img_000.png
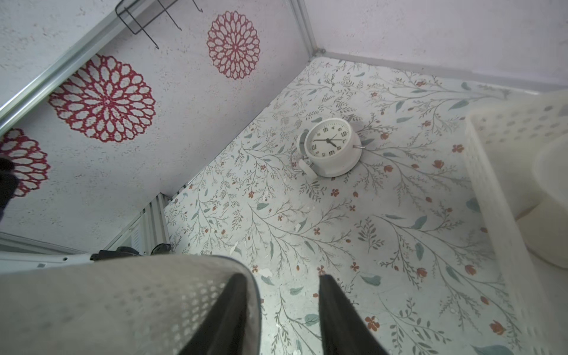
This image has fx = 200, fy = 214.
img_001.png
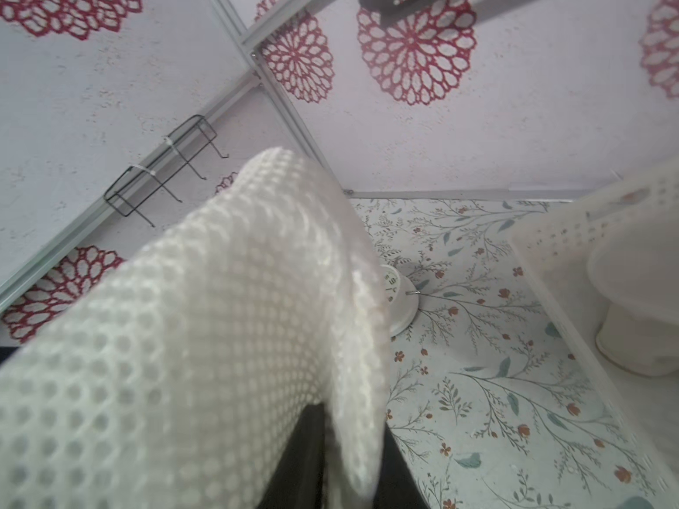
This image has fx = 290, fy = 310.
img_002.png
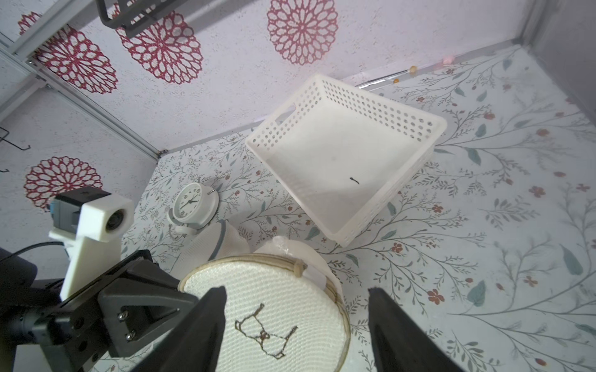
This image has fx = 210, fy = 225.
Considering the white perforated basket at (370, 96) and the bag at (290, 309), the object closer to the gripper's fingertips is the bag.
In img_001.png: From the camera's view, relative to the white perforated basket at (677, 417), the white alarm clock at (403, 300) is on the left.
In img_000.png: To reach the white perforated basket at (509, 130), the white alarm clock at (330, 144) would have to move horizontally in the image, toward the right.
